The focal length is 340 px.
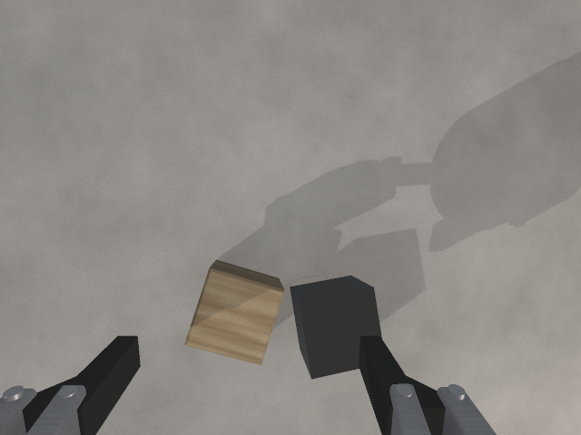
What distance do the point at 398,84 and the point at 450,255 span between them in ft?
0.333

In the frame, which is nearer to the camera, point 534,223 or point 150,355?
point 150,355

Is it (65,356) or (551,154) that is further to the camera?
(551,154)

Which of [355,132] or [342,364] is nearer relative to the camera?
[342,364]

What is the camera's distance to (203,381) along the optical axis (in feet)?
0.581

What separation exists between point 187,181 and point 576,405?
261 millimetres

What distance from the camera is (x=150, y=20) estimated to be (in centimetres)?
17.6

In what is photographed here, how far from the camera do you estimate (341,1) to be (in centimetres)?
18.8

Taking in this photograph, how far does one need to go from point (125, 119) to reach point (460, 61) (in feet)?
0.619

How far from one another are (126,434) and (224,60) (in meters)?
0.200

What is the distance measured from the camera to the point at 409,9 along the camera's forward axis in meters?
0.193

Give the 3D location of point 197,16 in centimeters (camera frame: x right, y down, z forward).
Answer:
(-4.9, -10.6, 17.9)

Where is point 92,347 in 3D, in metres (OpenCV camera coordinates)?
(-0.100, 0.066, 0.171)

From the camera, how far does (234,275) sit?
0.481ft

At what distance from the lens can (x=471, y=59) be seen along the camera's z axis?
19.7 centimetres

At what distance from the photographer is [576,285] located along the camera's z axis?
0.669ft

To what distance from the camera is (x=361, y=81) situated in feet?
0.621
